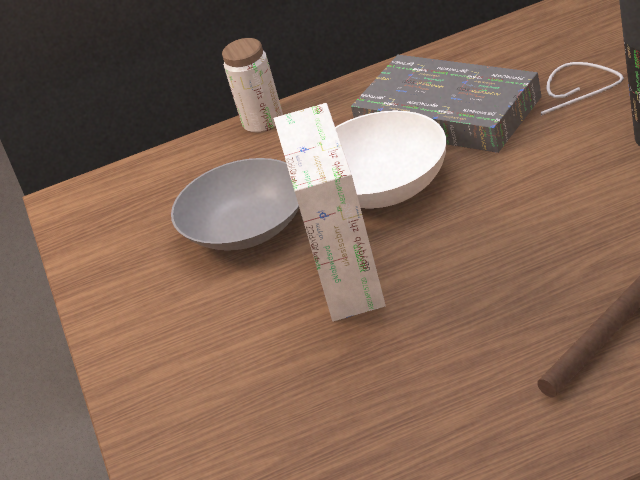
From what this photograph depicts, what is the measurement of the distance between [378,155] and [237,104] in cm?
24.2

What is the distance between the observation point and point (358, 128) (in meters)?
2.006

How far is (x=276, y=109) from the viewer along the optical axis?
2120 mm

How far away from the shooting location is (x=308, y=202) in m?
1.656

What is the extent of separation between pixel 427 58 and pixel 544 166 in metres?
0.292

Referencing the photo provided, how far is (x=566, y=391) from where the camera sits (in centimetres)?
158.6

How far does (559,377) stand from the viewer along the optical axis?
5.162ft

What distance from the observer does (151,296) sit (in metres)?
1.883

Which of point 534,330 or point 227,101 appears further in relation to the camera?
point 227,101

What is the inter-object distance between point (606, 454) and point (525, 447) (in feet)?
0.280

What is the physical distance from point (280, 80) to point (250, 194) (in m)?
0.521

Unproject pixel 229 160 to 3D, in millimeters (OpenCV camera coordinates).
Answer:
(-130, -114, 2093)

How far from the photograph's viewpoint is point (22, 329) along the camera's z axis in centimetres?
301.8

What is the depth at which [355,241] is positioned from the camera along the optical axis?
1.699m

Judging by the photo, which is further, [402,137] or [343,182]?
[402,137]

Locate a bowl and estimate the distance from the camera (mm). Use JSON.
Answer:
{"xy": [236, 204], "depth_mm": 1994}

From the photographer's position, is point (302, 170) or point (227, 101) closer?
point (302, 170)

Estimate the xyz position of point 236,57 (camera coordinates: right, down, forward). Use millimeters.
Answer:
(-118, -257, 2057)
